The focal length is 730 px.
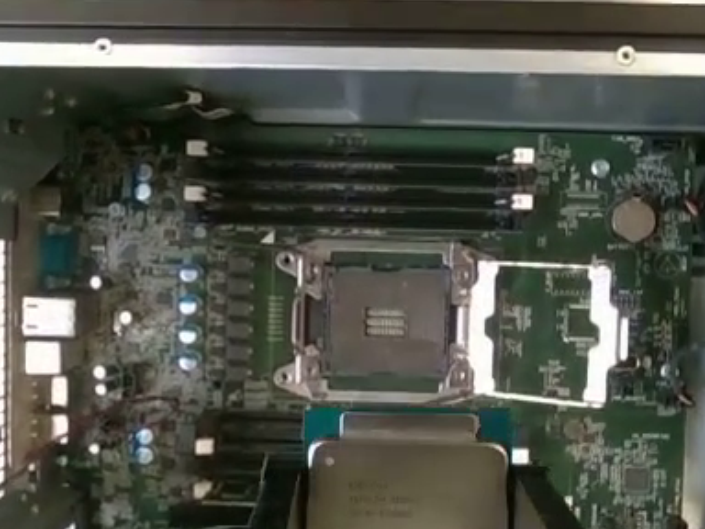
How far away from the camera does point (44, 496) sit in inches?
12.93

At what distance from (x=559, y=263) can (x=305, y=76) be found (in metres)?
0.166

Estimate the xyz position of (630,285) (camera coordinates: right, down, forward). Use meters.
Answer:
(0.130, 0.010, 0.339)

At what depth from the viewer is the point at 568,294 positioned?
1.111ft

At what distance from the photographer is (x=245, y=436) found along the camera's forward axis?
337 millimetres

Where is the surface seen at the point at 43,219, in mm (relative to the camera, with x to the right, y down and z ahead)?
(-142, -21, 331)

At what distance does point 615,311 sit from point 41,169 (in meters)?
0.242

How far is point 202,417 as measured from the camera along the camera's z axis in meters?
0.337

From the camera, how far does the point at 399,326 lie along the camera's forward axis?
13.33 inches

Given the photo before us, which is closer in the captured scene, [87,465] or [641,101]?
[641,101]

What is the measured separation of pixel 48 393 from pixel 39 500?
4.8 centimetres

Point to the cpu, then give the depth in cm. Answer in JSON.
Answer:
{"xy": [404, 528], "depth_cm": 15.5}

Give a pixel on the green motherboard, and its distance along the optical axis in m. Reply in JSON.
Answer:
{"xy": [590, 445], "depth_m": 0.342}

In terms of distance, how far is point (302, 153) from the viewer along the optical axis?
337 millimetres

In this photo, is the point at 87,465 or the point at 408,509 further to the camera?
the point at 87,465

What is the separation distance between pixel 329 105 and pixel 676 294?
0.184 meters

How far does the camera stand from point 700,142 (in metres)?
0.341

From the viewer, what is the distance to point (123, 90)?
28.1cm
